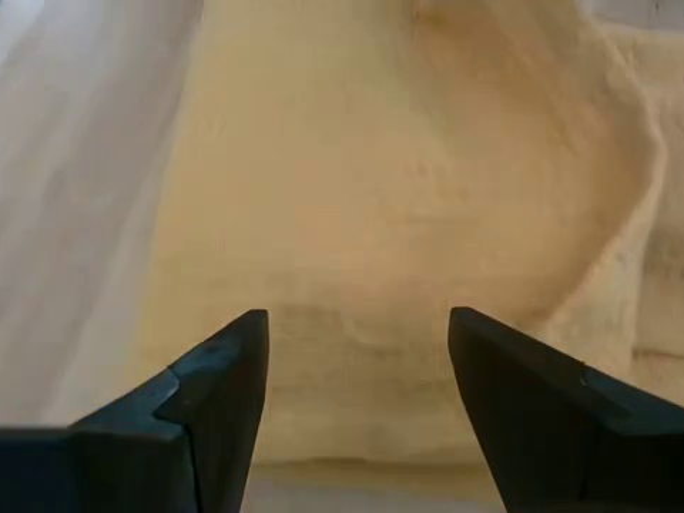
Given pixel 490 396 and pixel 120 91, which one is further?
pixel 120 91

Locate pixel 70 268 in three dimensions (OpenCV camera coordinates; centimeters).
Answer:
(-10.1, 0.5, 16.6)

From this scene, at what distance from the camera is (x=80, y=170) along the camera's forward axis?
180mm

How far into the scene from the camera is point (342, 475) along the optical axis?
0.504 ft

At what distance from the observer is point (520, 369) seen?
0.256 feet

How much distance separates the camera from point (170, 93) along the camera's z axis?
19.9 cm

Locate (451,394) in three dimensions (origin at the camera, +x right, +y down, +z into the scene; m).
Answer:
(0.035, 0.045, 0.154)

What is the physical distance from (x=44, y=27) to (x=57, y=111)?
0.158 ft

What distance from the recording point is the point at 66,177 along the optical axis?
0.586 feet

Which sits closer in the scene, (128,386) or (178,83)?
(128,386)

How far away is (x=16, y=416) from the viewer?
0.478ft

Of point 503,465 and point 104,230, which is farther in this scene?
point 104,230

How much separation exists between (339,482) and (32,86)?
204mm

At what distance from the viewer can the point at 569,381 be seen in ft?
0.236

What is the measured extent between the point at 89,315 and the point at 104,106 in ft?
0.304

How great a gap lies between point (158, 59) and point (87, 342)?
0.129 meters

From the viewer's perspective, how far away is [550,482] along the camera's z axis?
0.234 feet
